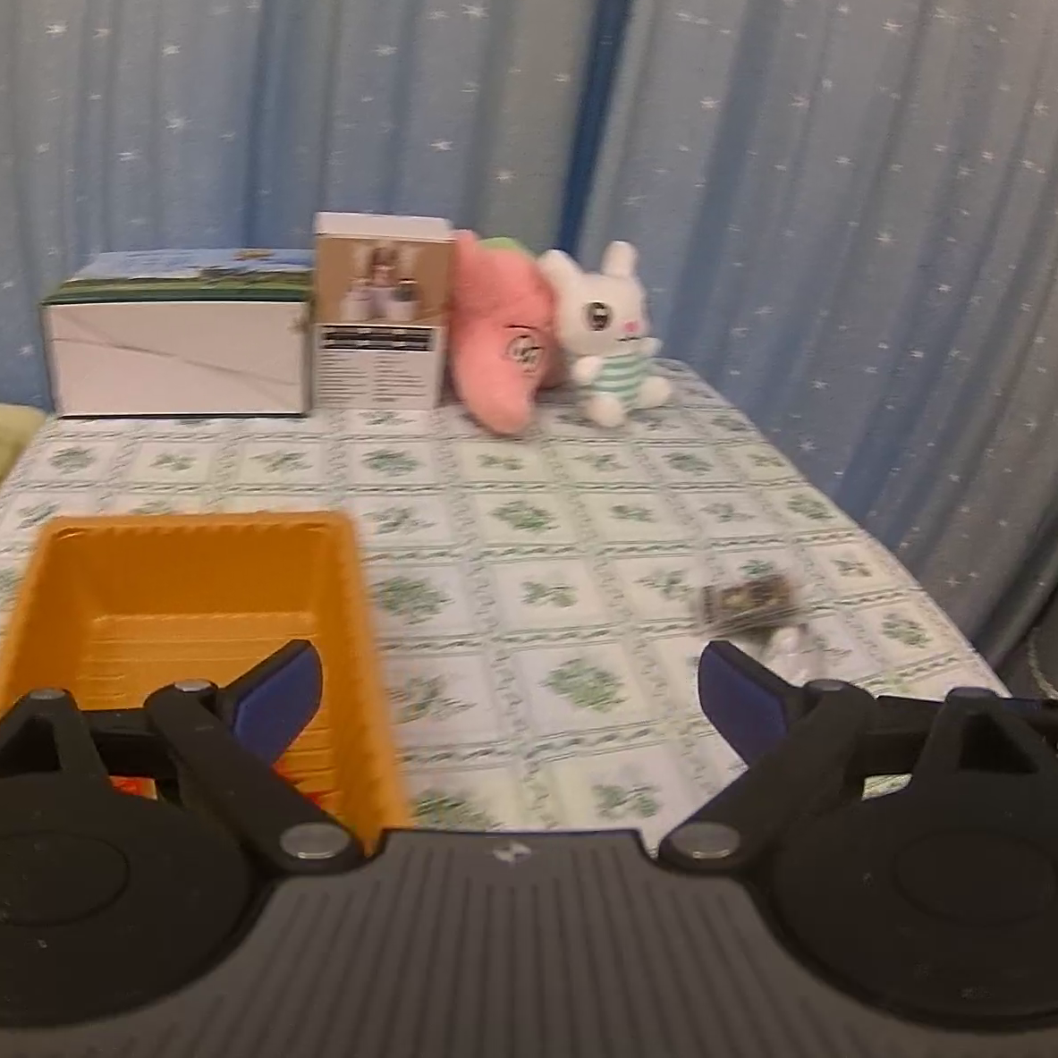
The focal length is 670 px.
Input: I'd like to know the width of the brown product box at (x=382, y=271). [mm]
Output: I'd put it at 128 millimeters.
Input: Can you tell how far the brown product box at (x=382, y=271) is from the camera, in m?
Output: Maybe 0.607 meters.
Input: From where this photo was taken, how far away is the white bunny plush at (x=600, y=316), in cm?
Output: Approximately 66.7 centimeters.
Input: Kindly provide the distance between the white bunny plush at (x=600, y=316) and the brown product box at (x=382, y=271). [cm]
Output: 22.4 centimeters
